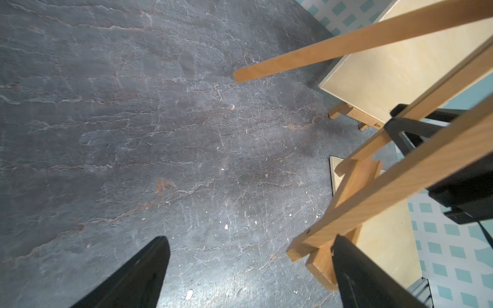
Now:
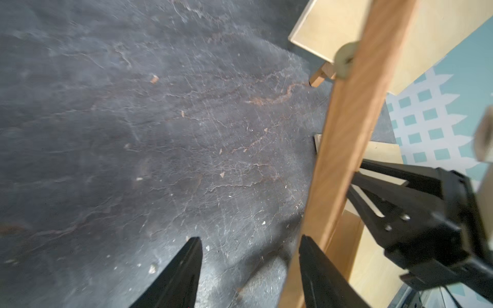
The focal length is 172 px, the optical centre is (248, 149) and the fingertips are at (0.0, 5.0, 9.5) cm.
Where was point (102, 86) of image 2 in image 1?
[207, 110]
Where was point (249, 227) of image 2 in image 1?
[281, 215]
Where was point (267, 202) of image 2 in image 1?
[293, 200]
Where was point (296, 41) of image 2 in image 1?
[323, 88]
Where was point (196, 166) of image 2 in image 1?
[252, 167]
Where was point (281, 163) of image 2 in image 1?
[304, 174]
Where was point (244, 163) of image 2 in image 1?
[280, 170]
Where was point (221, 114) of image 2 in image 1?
[268, 134]
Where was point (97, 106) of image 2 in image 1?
[205, 122]
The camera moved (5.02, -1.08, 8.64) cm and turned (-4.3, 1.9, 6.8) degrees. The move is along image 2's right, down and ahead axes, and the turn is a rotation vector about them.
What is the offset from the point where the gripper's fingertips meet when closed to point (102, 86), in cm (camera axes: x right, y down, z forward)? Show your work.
In image 1: (207, 110)
Lens distortion: small
Corrected for the turn = (207, 110) rotated by (4.3, -1.9, -6.8) degrees = (195, 101)
Disparity in x = 195 - 102 = 93 px
Pixels from centre = 195 - 248 = -53 px
Depth = (focal length · move right - pixels from centre · move ahead) / disparity = (172 · 5.02 - (-53) · 8.64) / 93 = (863.44 - (-457.92)) / 93 = 1321.36 / 93 = 14.2 cm
Right of the camera ≈ -12.1 cm
Down from the camera ≈ -4.9 cm
From the fingertips = (right, down, depth) - fingertips = (-12.1, -4.9, 14.2) - (0.0, 5.0, 9.5) = (-12.1, -9.9, 4.7) cm
Would closing now pinch that exact spot? no
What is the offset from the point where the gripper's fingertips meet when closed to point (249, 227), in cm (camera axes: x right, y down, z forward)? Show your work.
In image 1: (281, 215)
Lens distortion: small
Corrected for the turn = (281, 215) rotated by (4.3, -1.9, -6.8) degrees = (281, 196)
Disparity in x = 281 - 249 = 32 px
Pixels from centre = 281 - 248 = 33 px
Depth = (focal length · move right - pixels from centre · move ahead) / disparity = (172 · 5.02 - 33 · 8.64) / 32 = (863.44 - 285.12) / 32 = 578.32 / 32 = 18.1 cm
Right of the camera ≈ 0.1 cm
Down from the camera ≈ 7.7 cm
From the fingertips = (right, down, depth) - fingertips = (0.1, 7.7, 18.1) - (0.0, 5.0, 9.5) = (0.1, 2.7, 8.6) cm
Would closing now pinch that exact spot? no
